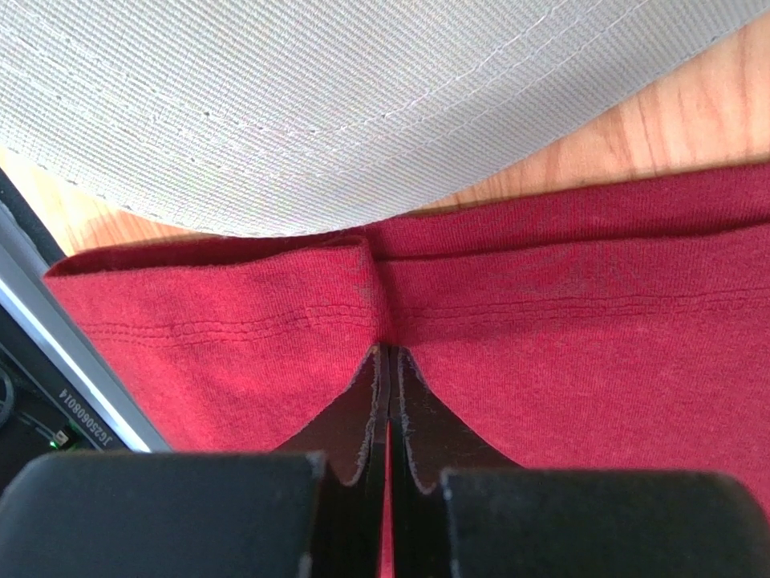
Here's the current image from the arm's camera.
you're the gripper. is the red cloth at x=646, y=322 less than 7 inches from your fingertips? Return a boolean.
true

